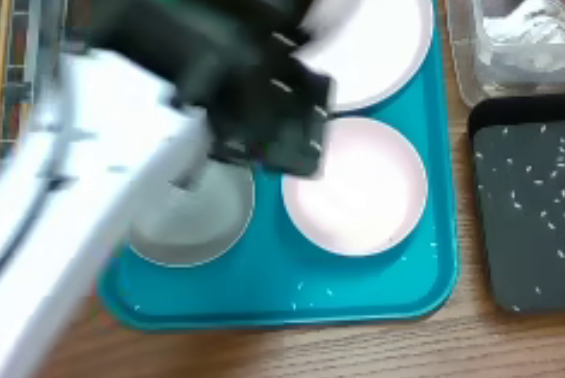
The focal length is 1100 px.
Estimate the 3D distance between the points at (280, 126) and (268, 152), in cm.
1.7
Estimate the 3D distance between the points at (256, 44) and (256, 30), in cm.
0.6
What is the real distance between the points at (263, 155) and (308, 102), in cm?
4.9
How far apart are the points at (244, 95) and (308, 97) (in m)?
0.18
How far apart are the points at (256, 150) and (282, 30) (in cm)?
9.4
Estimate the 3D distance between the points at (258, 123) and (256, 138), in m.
0.009
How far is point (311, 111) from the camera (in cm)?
66.4
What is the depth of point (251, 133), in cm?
64.0
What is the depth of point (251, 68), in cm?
48.2
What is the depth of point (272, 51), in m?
0.50
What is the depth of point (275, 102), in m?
0.64
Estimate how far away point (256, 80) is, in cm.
50.0
